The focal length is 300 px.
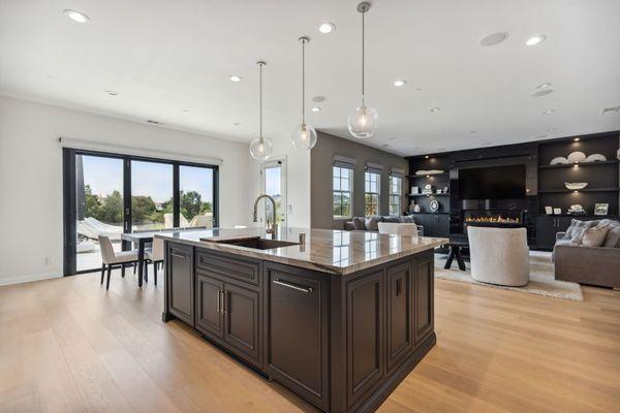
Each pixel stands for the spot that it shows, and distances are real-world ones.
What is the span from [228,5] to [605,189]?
9011 mm

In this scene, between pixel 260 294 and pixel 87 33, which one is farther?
pixel 87 33

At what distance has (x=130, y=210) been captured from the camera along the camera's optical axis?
18.6ft

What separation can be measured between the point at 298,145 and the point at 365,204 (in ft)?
16.3

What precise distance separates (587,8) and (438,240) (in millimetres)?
2276

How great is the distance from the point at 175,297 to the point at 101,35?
2.62 m

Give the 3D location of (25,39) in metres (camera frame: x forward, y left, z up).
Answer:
(2.89, 2.78, 1.63)

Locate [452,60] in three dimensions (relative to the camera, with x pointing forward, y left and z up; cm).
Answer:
(334, -160, 165)

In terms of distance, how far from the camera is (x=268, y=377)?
203cm

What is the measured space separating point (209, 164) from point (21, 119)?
3172 millimetres

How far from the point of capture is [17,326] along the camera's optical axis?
291 centimetres

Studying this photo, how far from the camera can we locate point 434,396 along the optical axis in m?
1.85

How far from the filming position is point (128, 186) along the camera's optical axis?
5.66m

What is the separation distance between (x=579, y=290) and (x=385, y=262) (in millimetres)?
3785

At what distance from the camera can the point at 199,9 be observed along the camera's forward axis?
245cm

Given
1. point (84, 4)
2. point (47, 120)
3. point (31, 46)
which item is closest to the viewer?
point (84, 4)

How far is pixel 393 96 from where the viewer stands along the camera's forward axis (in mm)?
4488

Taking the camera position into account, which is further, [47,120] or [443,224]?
[443,224]

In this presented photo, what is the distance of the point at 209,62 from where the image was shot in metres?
3.37

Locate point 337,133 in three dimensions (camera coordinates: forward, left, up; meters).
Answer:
(6.76, -0.63, 1.66)

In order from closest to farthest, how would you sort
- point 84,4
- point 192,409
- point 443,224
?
point 192,409
point 84,4
point 443,224

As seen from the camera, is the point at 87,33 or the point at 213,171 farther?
the point at 213,171

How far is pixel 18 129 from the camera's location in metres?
4.52
